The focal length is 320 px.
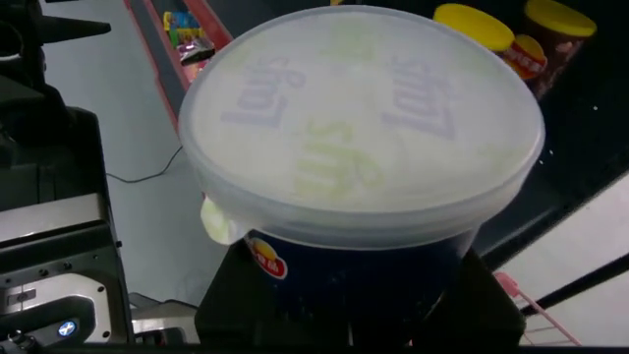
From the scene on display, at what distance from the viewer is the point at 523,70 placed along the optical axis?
34.6 centimetres

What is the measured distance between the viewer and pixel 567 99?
0.414 meters

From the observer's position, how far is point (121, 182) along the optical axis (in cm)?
143.8

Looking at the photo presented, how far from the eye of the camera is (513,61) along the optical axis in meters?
0.351

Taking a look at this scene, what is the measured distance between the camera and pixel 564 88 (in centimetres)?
41.3

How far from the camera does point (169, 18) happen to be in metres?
1.261

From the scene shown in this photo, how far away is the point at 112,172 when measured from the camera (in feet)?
4.720

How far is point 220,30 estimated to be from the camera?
603 mm
